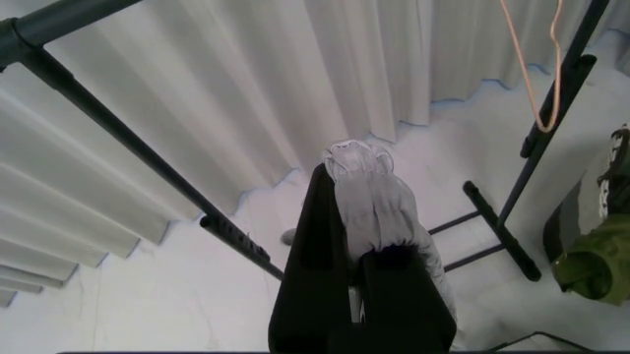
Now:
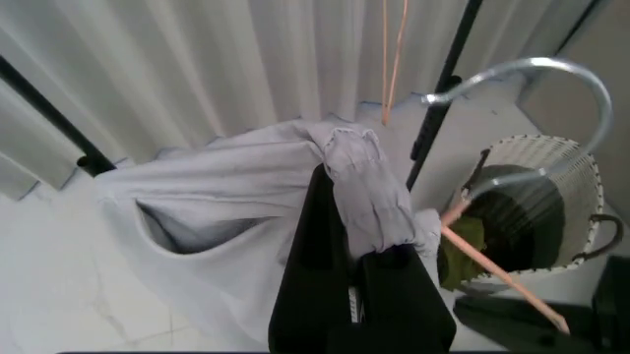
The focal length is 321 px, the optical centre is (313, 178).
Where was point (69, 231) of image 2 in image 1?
[174, 281]
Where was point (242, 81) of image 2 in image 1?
[311, 108]
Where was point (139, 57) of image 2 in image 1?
[215, 107]
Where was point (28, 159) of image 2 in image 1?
[130, 220]
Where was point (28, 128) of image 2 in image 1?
[127, 192]
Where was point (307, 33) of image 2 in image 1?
[372, 46]
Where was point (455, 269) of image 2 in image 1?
[625, 278]
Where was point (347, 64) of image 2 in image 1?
[415, 67]
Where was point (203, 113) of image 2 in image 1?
[276, 147]
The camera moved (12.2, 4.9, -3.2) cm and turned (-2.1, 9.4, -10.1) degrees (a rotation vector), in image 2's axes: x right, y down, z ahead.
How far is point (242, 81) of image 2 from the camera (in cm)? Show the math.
In image 1: (311, 108)
Lens distortion: small
With the camera's turn undone = (311, 108) rotated by (2.1, -9.4, 10.1) degrees = (272, 91)
Parallax in x = 272 - 242 = 30 px
Pixels from centre = 272 - 313 = -41 px
Depth = (focal length · move right - pixels from centre · move ahead) / parallax = (321 · 12.2 - (-41) · (-3.2)) / 30 = (3916.2 - 131.2) / 30 = 3785 / 30 = 126.2 cm
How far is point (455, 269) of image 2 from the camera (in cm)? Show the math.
In image 1: (625, 278)
Lens distortion: small
With the camera's turn undone = (625, 278) rotated by (2.1, -9.4, 10.1) degrees = (516, 296)
Parallax in x = 516 - 455 = 61 px
Pixels from centre = 516 - 313 = 203 px
Depth = (focal length · move right - pixels from centre · move ahead) / parallax = (321 · 12.2 - 203 · (-3.2)) / 61 = (3916.2 - (-649.6)) / 61 = 4565.8 / 61 = 74.8 cm
